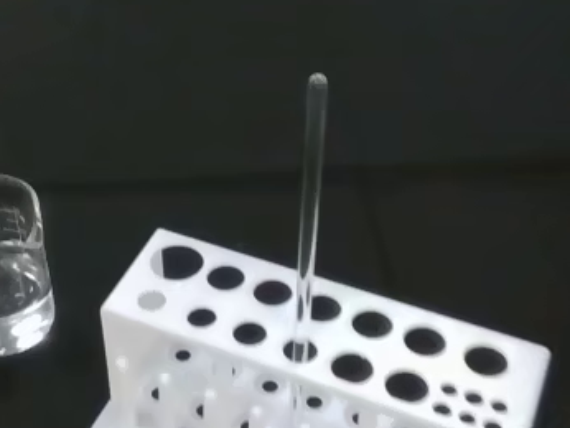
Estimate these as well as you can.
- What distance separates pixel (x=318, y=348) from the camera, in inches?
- 20.9 in
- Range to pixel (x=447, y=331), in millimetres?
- 542 mm
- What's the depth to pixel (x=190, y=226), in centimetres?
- 72.8 cm
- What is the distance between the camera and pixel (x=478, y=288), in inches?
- 27.3 in
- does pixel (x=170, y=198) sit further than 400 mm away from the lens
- yes
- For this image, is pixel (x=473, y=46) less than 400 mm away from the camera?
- no
